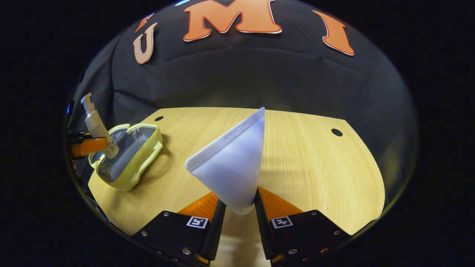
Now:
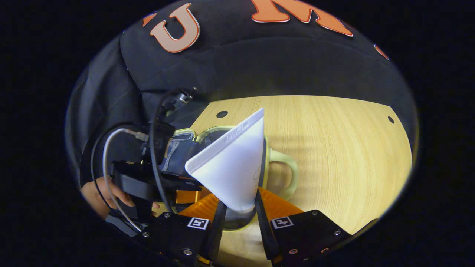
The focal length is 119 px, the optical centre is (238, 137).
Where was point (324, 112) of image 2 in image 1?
[235, 121]
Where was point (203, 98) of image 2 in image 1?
[154, 104]
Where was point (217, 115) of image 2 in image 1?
[155, 119]
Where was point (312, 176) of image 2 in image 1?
[180, 172]
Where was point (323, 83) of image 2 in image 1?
[245, 93]
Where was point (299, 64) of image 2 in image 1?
[217, 75]
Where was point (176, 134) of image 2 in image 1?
[121, 127]
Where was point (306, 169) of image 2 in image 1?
[179, 165]
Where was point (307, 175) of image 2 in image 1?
[176, 170]
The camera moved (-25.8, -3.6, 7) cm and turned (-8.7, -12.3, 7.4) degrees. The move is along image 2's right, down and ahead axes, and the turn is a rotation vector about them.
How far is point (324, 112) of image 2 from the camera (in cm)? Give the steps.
In image 1: (235, 121)
Lens distortion: too large to triangulate
Depth by eye ≈ 36.3 cm
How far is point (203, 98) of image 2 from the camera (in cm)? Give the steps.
In image 1: (154, 104)
Lens distortion: too large to triangulate
Depth by eye ≈ 60.3 cm
